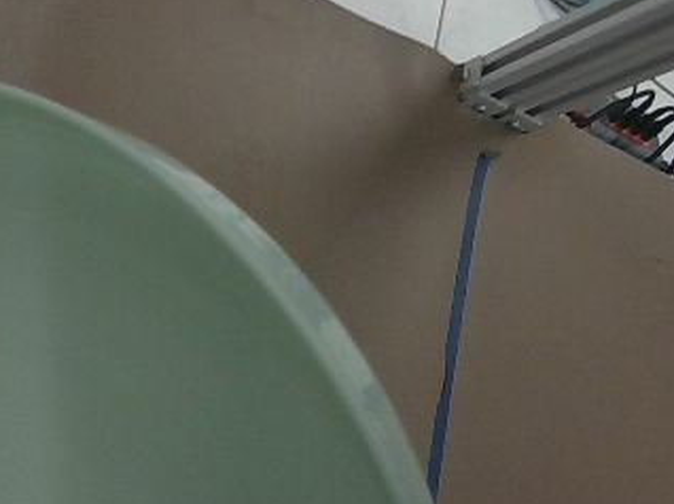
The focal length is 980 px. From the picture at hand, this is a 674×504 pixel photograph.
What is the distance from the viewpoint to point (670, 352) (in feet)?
2.500

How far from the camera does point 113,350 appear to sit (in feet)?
0.683

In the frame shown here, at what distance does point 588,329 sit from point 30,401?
565 mm

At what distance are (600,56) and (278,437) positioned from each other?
0.464 meters

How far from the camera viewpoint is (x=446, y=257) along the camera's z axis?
666 mm

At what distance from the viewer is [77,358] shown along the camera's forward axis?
211 mm

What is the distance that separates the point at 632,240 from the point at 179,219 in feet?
2.049

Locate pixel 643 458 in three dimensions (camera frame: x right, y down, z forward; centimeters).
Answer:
(22.5, 15.1, 72.8)

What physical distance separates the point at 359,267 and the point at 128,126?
17.0cm

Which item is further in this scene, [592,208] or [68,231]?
[592,208]

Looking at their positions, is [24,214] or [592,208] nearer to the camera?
[24,214]

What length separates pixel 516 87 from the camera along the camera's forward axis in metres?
0.659

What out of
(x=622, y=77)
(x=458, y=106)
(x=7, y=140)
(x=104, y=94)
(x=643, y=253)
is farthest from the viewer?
(x=643, y=253)

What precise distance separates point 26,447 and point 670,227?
66.4cm

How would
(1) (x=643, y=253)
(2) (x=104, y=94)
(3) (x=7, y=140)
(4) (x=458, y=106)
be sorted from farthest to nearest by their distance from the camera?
(1) (x=643, y=253) → (4) (x=458, y=106) → (2) (x=104, y=94) → (3) (x=7, y=140)

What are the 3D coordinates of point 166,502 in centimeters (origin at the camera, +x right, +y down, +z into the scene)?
(-3.5, 5.2, 21.2)

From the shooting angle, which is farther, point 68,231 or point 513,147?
point 513,147

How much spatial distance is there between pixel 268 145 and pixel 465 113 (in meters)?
0.161

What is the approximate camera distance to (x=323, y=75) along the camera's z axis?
2.094 ft

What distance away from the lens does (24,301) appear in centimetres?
21.2

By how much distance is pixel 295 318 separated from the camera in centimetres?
18.8

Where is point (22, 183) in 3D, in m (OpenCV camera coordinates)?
(-0.064, -0.014, 0.205)

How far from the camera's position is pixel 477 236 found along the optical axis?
0.682 metres
